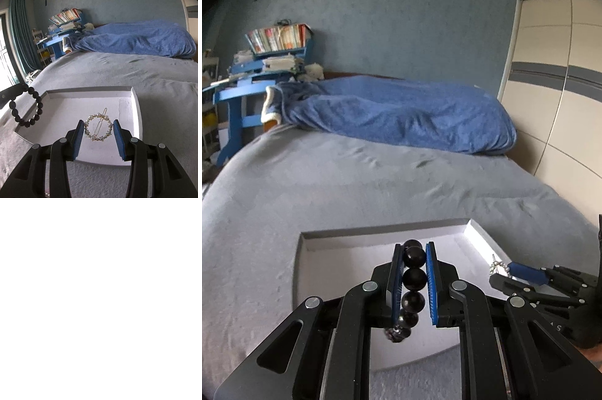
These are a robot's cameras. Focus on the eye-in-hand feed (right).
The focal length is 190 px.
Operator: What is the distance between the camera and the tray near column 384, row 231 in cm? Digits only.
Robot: 27.9
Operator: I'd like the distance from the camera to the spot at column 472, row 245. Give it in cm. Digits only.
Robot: 31.6
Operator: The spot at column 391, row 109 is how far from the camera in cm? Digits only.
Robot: 85.4
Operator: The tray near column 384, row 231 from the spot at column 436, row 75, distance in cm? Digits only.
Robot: 167.9
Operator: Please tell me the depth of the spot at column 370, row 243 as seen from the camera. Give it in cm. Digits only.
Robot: 28.0
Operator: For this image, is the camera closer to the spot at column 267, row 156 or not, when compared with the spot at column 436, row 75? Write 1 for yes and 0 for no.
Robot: 1
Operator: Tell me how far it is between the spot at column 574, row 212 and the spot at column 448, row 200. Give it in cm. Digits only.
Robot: 56.8
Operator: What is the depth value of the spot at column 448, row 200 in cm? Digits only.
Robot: 45.4
